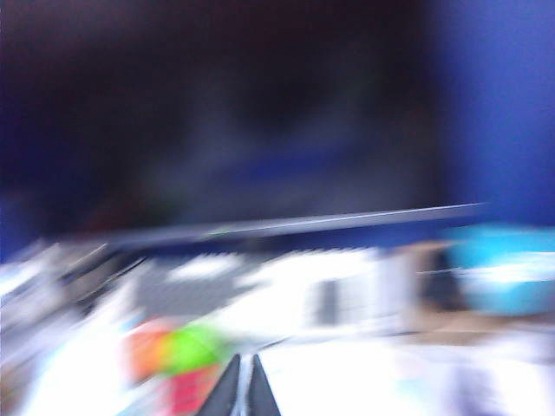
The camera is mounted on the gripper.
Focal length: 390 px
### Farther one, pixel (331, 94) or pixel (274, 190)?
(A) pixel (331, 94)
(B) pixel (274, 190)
B

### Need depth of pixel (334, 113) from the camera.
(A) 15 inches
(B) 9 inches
A

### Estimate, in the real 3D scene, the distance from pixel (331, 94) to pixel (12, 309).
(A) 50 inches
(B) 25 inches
B

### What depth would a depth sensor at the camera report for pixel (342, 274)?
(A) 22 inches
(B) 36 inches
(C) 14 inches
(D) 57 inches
A

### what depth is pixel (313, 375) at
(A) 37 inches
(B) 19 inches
B

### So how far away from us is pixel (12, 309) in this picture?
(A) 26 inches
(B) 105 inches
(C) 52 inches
A

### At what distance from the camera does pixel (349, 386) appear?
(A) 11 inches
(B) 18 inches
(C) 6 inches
B

